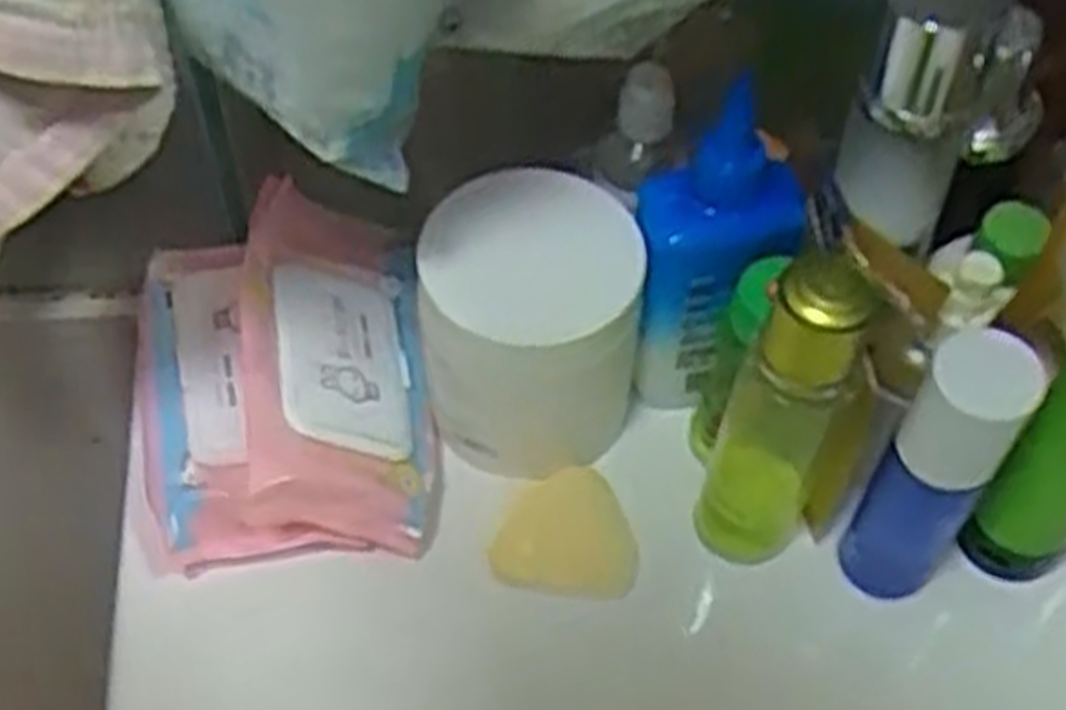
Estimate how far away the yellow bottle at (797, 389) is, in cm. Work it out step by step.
Opposite edges: (842, 254), (727, 561)
Actual size ≈ 12.7 cm
Size in the image = √((842 - 727)² + (561 - 254)²) = 328 px
Focal length ≈ 1340 px
Distance from the camera = focal length × actual size / size in the image = 1340 × 12.7 / 328 = 51.9 cm
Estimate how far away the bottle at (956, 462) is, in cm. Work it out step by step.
Opposite edges: (1012, 333), (874, 597)
Actual size ≈ 11.4 cm
Size in the image = √((1012 - 874)² + (597 - 333)²) = 298 px
Distance from the camera = focal length × actual size / size in the image = 1340 × 11.4 / 298 = 51.3 cm
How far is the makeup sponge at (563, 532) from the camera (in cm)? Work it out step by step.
Opposite edges: (487, 549), (638, 549)
Actual size ≈ 6.5 cm
Size in the image = 638 - 487 = 151 px
Distance from the camera = focal length × actual size / size in the image = 1340 × 6.5 / 151 = 57.7 cm
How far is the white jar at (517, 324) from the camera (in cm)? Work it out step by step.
Opposite edges: (530, 167), (530, 478)
Actual size ≈ 13.3 cm
Size in the image = 478 - 167 = 311 px
Distance from the camera = focal length × actual size / size in the image = 1340 × 13.3 / 311 = 57.3 cm
